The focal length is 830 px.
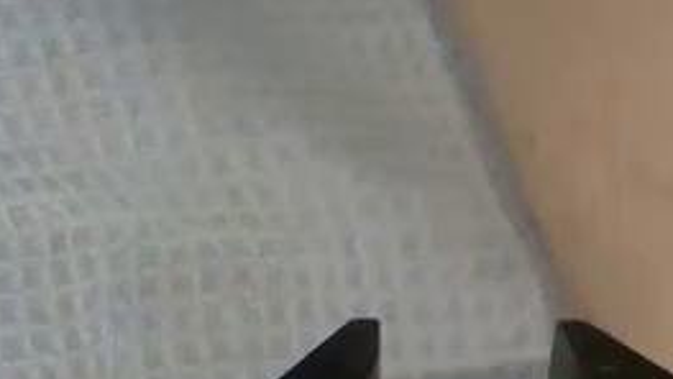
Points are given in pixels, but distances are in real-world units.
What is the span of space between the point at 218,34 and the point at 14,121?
55 mm

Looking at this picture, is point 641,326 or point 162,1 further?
point 162,1

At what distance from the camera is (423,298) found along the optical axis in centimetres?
19.2

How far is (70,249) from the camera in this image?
20.3 cm

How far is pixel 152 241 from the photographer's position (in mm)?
201

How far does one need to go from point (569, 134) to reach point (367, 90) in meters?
0.051

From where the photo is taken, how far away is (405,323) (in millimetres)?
190

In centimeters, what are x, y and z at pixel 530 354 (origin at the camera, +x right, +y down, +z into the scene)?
(4.5, 3.8, 18.6)

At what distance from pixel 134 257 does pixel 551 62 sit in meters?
0.113

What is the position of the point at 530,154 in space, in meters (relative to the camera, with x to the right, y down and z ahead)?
(0.048, -0.008, 0.202)

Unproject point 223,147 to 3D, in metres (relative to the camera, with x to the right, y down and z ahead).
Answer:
(-0.027, -0.010, 0.204)

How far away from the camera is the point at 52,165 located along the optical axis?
208 millimetres

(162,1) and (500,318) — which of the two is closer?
(500,318)

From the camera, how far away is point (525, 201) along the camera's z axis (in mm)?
199

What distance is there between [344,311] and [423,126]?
50 millimetres

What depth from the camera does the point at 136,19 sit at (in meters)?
0.213

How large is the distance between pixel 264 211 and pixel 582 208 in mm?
77

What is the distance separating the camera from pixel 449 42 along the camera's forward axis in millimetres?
211

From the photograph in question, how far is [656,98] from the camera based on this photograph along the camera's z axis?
202 millimetres

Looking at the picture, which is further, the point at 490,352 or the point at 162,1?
the point at 162,1
